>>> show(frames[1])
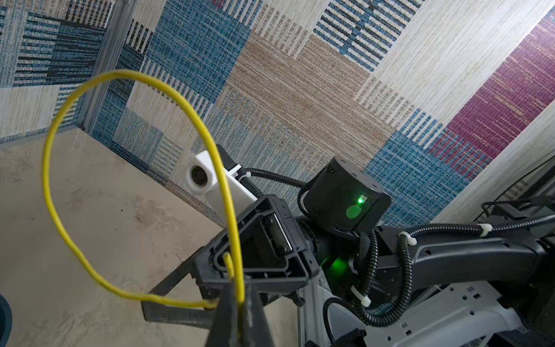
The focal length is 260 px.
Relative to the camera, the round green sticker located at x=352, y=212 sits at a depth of 0.267 m.
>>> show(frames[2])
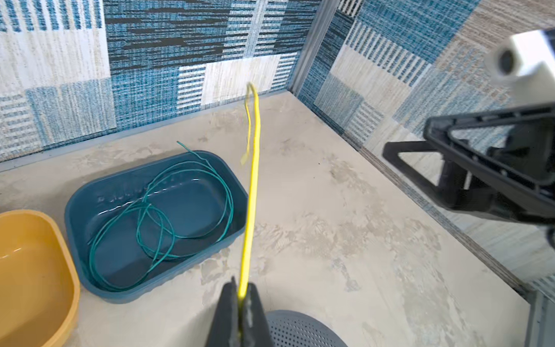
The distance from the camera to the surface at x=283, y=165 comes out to 0.603 m.
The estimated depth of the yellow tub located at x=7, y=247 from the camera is 0.295 m.
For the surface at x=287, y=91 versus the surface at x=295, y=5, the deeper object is the surface at x=287, y=91.
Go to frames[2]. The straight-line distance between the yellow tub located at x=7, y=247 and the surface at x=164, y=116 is 0.361 m.
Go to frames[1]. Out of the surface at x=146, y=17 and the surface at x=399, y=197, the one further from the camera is the surface at x=399, y=197.
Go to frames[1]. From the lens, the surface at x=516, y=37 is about 0.555 m away.
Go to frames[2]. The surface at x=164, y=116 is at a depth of 0.574 m.
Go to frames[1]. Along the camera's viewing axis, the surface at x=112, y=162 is 0.613 m out.
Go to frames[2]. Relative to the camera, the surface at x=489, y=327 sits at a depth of 0.536 m.
